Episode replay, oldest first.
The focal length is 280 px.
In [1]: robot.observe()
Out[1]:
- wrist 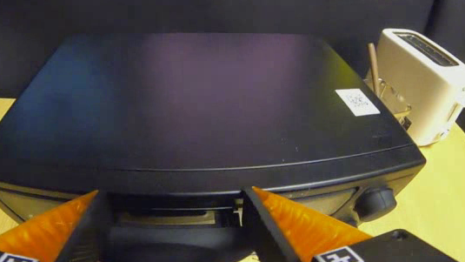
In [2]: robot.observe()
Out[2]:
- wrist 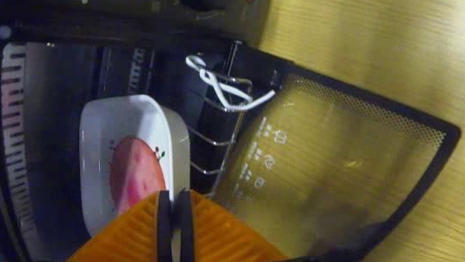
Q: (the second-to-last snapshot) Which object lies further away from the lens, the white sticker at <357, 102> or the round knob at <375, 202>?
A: the white sticker
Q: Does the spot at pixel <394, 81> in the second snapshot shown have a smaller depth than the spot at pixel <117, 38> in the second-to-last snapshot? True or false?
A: true
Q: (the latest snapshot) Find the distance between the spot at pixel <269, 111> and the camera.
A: ~218 mm
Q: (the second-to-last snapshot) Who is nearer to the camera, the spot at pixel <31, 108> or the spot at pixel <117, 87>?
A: the spot at pixel <31, 108>
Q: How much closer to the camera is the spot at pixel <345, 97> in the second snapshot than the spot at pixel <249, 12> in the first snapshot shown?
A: 380 mm
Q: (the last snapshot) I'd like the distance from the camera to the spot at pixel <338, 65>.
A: ~179 mm
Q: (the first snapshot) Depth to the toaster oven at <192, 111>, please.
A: ~206 mm
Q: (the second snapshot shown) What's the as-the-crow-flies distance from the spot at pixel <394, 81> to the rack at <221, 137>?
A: ~120 mm
